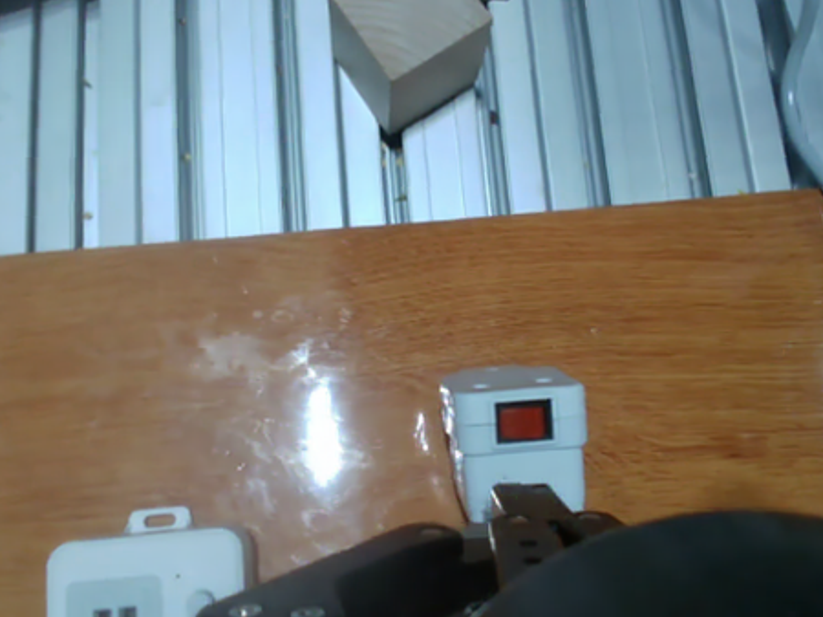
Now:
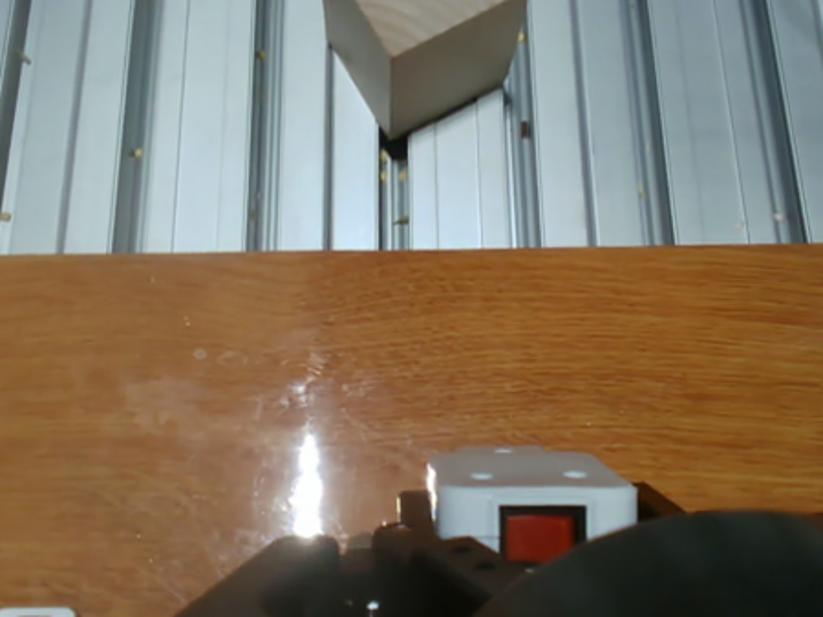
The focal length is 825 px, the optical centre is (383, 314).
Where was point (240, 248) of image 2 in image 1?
[279, 230]
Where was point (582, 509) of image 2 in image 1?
[549, 401]
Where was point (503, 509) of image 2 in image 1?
[497, 405]
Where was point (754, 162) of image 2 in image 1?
[672, 134]
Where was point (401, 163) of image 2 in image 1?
[397, 152]
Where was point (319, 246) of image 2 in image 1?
[339, 224]
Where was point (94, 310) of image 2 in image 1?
[172, 286]
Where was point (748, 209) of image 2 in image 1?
[668, 172]
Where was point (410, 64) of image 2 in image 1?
[404, 83]
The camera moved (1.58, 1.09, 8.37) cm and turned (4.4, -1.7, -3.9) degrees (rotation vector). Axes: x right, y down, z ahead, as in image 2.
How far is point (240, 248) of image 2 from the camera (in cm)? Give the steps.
Match in image 1: (279, 230)
Lens distortion: small
With the camera's turn undone = (279, 230) rotated by (-4.4, 1.7, 3.9) degrees = (308, 288)
Disparity in x = 308 - 240 = 68 px
Pixels from centre = 308 - 383 = -75 px
Depth = (focal length * move right - pixels from centre * move ahead) / disparity = (825 * 1.58 - (-75) * 8.37) / 68 = (1303.5 - (-627.75)) / 68 = 1931.25 / 68 = 28.4 cm
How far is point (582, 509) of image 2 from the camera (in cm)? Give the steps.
Match in image 1: (549, 401)
Lens distortion: small
With the camera's turn undone = (549, 401) rotated by (-4.4, 1.7, 3.9) degrees = (568, 479)
Disparity in y = 479 - 509 = -30 px
Pixels from centre = 479 - 314 = 165 px
Depth = (focal length * move down - pixels from centre * move ahead) / disparity = (825 * 1.09 - 165 * 8.37) / (-30) = (899.25 - 1381.05) / (-30) = -481.8 / (-30) = 16.1 cm
